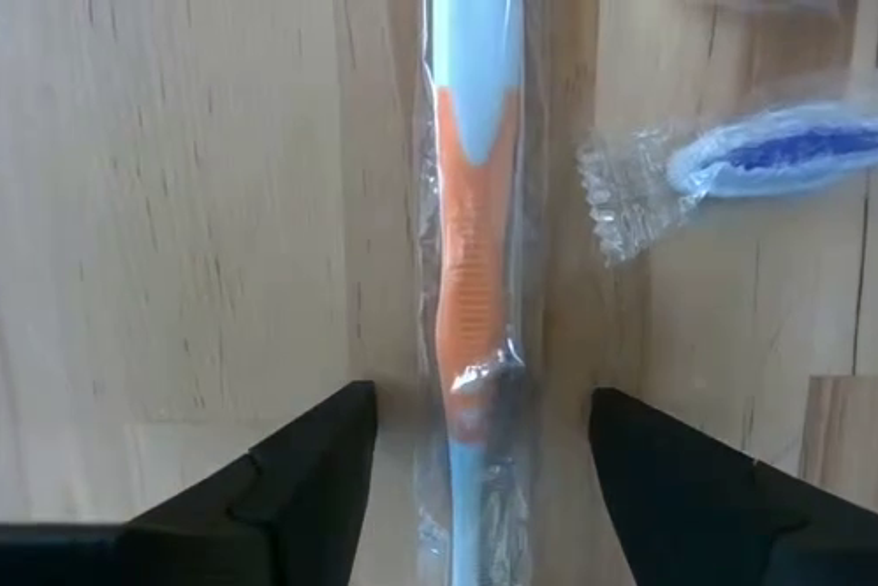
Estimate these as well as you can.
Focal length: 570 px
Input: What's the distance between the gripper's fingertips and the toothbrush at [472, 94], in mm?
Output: The fingertips are 59 mm from the toothbrush at [472, 94].
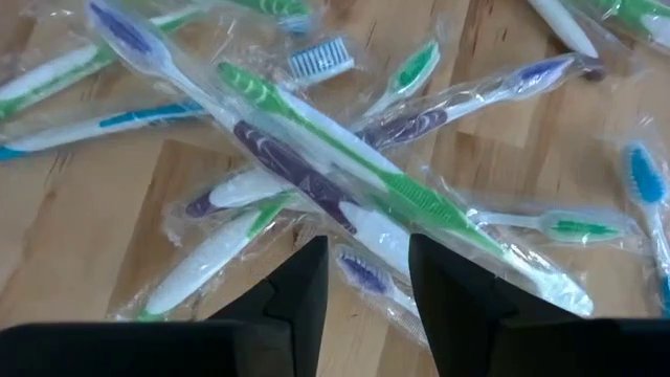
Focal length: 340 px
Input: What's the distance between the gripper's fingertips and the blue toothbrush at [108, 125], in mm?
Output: The fingertips are 142 mm from the blue toothbrush at [108, 125].
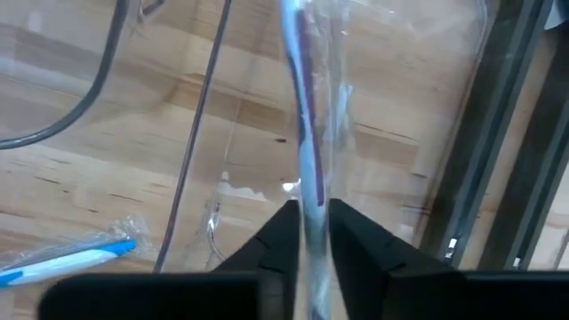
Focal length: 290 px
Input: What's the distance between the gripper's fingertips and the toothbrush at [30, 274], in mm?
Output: The fingertips are 180 mm from the toothbrush at [30, 274].
